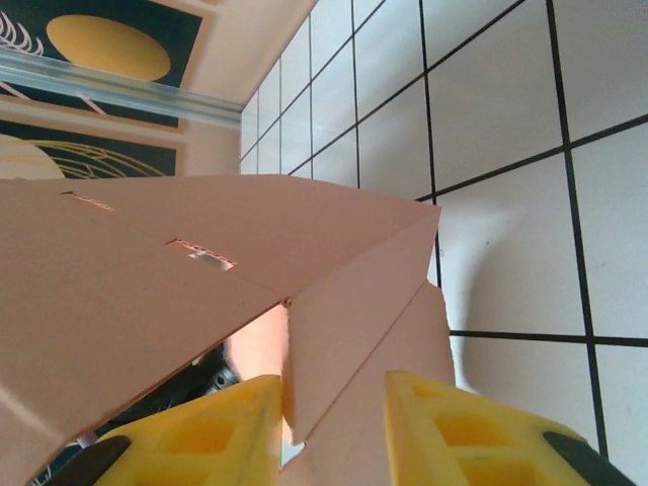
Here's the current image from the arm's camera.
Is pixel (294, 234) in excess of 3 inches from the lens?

yes

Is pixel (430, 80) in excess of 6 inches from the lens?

yes

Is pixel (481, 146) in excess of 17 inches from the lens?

no

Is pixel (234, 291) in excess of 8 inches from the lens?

no

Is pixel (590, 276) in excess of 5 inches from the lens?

yes

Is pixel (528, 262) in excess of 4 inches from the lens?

yes

